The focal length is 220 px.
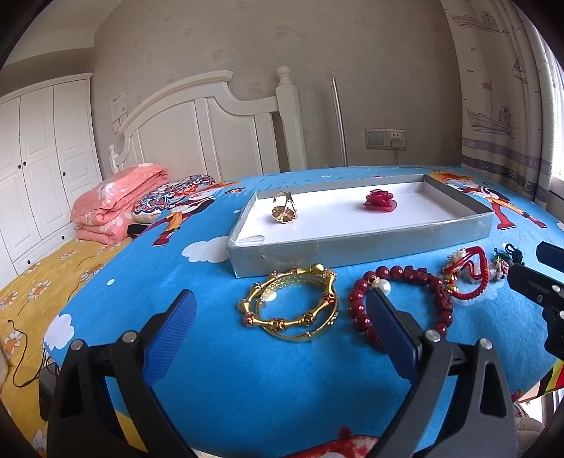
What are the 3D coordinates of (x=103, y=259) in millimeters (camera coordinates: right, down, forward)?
(-739, 116, 673)

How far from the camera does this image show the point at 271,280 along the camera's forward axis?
0.18 m

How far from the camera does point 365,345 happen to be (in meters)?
0.11

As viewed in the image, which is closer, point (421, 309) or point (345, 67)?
point (421, 309)

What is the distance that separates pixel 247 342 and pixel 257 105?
0.94 metres

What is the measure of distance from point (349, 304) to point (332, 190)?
220 millimetres

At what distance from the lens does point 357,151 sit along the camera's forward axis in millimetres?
832

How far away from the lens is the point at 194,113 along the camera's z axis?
941mm

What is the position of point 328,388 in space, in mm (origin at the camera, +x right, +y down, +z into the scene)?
(25, 83, 92)

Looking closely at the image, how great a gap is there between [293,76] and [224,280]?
92.4 cm

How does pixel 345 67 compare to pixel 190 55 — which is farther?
pixel 190 55

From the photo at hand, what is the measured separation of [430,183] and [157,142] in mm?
1373

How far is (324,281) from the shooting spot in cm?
15.4

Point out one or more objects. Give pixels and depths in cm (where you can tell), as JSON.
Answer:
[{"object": "folded pink quilt", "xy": [116, 200], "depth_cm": 81.4}, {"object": "blue cartoon-print cloth", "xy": [219, 369], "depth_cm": 11.1}, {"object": "white headboard", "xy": [211, 123], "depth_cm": 94.1}, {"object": "gold bangles", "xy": [290, 304]}, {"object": "dark red bead bracelet", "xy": [402, 299]}]

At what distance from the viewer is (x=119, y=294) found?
0.19 meters

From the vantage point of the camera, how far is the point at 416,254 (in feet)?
0.59

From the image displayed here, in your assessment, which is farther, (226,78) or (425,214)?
(226,78)

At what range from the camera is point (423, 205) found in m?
0.26
